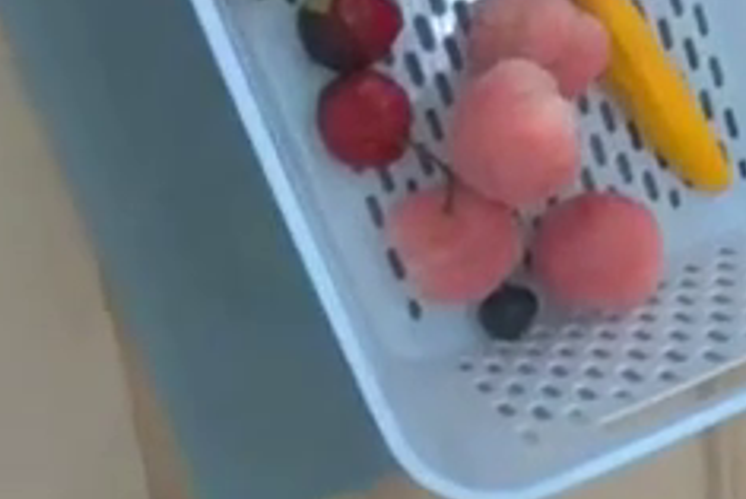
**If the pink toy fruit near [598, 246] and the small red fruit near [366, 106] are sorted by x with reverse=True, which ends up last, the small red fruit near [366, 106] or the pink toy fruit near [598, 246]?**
The small red fruit

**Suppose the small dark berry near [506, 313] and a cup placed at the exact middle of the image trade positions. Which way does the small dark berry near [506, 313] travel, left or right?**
Left

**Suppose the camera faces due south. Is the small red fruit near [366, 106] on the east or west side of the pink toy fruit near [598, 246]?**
East

